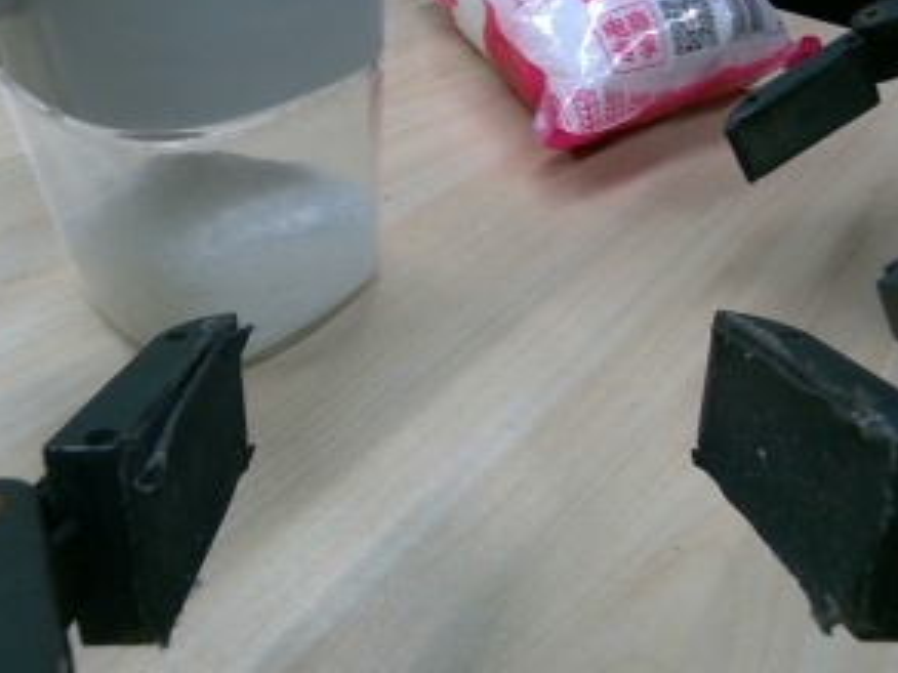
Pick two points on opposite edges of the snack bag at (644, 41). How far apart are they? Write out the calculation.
Actual size ≈ 12.8 cm
Edges: (472, 41), (791, 41)
Apparent size = 791 − 472 = 319 px
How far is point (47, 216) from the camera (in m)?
0.207
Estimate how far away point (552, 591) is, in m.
0.130
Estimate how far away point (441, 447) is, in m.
0.153
